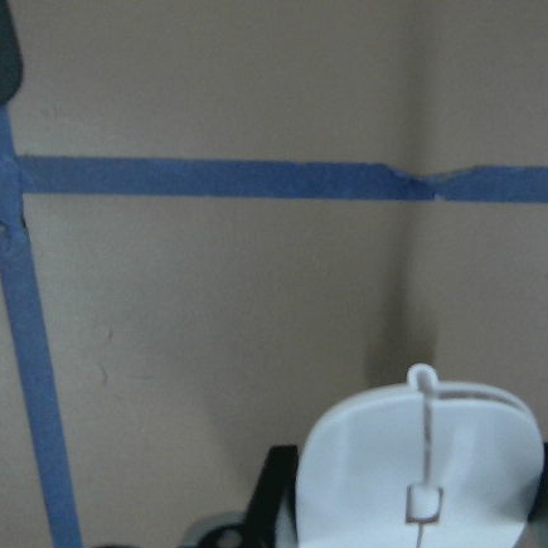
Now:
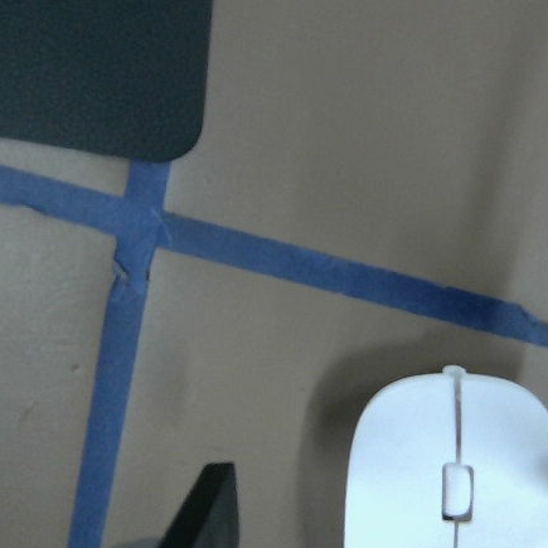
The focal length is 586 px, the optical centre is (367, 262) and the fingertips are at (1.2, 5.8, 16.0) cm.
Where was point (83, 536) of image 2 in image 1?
[54, 490]
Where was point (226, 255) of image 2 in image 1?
[89, 184]
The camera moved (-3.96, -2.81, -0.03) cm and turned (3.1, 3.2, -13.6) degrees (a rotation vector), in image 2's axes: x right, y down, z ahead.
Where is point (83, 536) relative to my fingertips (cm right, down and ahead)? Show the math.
In image 1: (54, 490)
Lens distortion: small
With the camera's turn undone = (54, 490) rotated by (-3.1, -3.2, 13.6) degrees = (-48, 446)
Parallax in x = -48 - 83 = -131 px
Pixels from centre = -48 - 367 = -415 px
Depth = (focal length * move right - pixels from centre * move ahead) / parallax = (586 * (-3.96) - (-415) * (-0.03)) / (-131) = (-2320.56 - 12.45) / (-131) = -2333.01 / (-131) = 17.8 cm
Right of the camera = (x - centre x) * depth / focal length = (83 - 367) * 17.8 / 586 = -8.6 cm
Down from the camera = (y - centre y) * depth / focal length = (536 - 262) * 17.8 / 586 = 8.3 cm
From the fingertips = (right, down, depth) - fingertips = (-8.6, 8.3, 17.8) - (1.2, 5.8, 16.0) = (-9.8, 2.5, 1.8) cm
Between the fingers? no
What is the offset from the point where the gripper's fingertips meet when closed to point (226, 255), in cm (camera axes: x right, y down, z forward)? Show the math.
In image 1: (89, 184)
Lens distortion: small
With the camera's turn undone = (89, 184) rotated by (-3.1, -3.2, 13.6) degrees = (74, 146)
Parallax in x = 74 - 226 = -152 px
Pixels from centre = 74 - 367 = -293 px
Depth = (focal length * move right - pixels from centre * move ahead) / parallax = (586 * (-3.96) - (-293) * (-0.03)) / (-152) = (-2320.56 - 8.79) / (-152) = -2329.35 / (-152) = 15.3 cm
Right of the camera = (x - centre x) * depth / focal length = (226 - 367) * 15.3 / 586 = -3.7 cm
Down from the camera = (y - centre y) * depth / focal length = (255 - 262) * 15.3 / 586 = -0.2 cm
From the fingertips = (right, down, depth) - fingertips = (-3.7, -0.2, 15.3) - (1.2, 5.8, 16.0) = (-4.9, -6.0, -0.7) cm
Between the fingers? no
